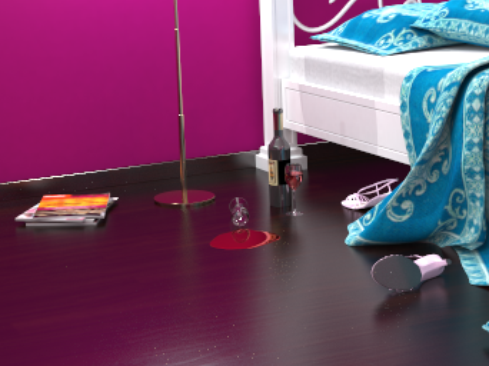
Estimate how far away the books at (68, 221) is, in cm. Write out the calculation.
Opposite edges: (26, 222), (102, 221)
True span ≈ 24.3 cm
Span in the image = √((102 − 26)² + (222 − 221)²) = 76 px
Focal length ≈ 1270 px
Depth = focal length × true span ÷ span in the image = 1270 × 24.3 ÷ 76 = 406.1 cm
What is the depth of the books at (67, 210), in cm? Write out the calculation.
Opposite edges: (18, 216), (106, 214)
True span ≈ 28.2 cm
Span in the image = √((106 − 18)² + (216 − 214)²) = 88 px
Depth = focal length × true span ÷ span in the image = 1270 × 28.2 ÷ 88 = 407.0 cm
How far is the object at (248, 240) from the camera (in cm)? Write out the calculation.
Opposite edges: (211, 241), (278, 238)
True span ≈ 19.2 cm
Span in the image = √((278 − 211)² + (241 − 238)²) = 67 px
Depth = focal length × true span ÷ span in the image = 1270 × 19.2 ÷ 67 = 363.9 cm
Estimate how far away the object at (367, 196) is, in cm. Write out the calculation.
Opposite edges: (346, 208), (398, 178)
True span ≈ 18.3 cm
Span in the image = √((398 − 346)² + (208 − 178)²) = 60 px
Depth = focal length × true span ÷ span in the image = 1270 × 18.3 ÷ 60 = 387.4 cm
